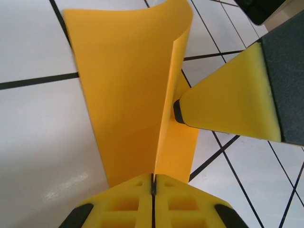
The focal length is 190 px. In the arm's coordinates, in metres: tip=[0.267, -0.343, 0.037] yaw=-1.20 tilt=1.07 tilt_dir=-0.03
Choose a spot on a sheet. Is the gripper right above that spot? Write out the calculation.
Sheet: at (123, 94)
Where the gripper would land: (126, 188)
Offset right in the picture ≈ -0.010 m
Offset up in the picture ≈ 0.063 m
Picture right, in the arm's axes = (cos(yaw), sin(yaw)) = (cos(-1.20), sin(-1.20)) = (0.362, -0.932)
Picture up, in the arm's axes = (-sin(yaw), cos(yaw)) = (0.932, 0.362)
Move = offset right × picture right + offset up × picture up = -0.010 × (0.362, -0.932) + 0.063 × (0.932, 0.362) = (0.055, 0.032) m
Target = tip + move = (0.267, -0.343) + (0.055, 0.032) = (0.322, -0.311) m
Distance to move = √(0.055² + 0.032²) = 0.064 m
Lined up (within 0.02 m)? 0.064 ≥ 0.02, so no
